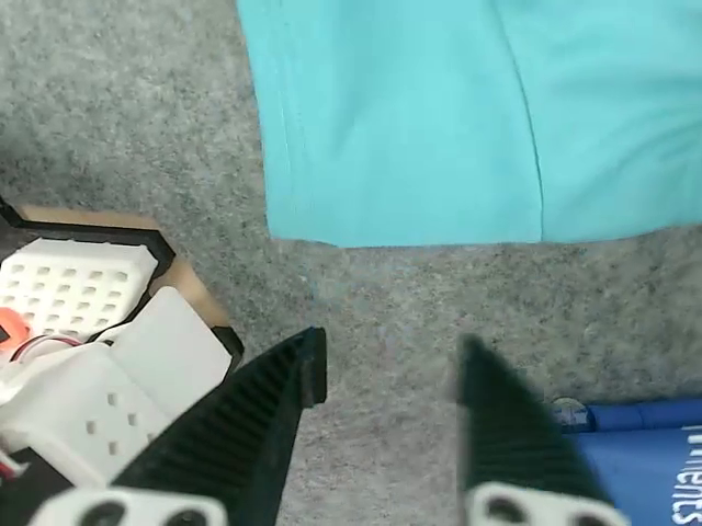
**Question:** Find out if the teal shirt seen at 439,119 is farther than 0.3 m from the camera
(a) Yes
(b) No
**Answer:** b

**Question:** How far back from the lens is pixel 420,175?
(a) 0.184 m
(b) 0.020 m
(c) 0.088 m
(d) 0.042 m
**Answer:** a

**Question:** Next, the distance between the teal shirt seen at 439,119 and pixel 313,500.
(a) 0.117 m
(b) 0.217 m
**Answer:** b

**Question:** Which is the far one, pixel 412,467 or pixel 154,362?
(a) pixel 154,362
(b) pixel 412,467
**Answer:** b

